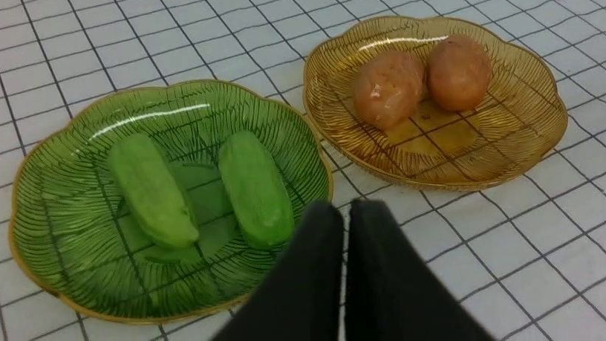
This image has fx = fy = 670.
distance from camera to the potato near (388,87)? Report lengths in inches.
24.0 in

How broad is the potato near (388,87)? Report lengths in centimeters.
6.1 cm

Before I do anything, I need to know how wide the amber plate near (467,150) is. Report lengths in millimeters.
246 mm

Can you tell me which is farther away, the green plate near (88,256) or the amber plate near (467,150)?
the amber plate

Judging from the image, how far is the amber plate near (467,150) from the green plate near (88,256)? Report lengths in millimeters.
343 mm

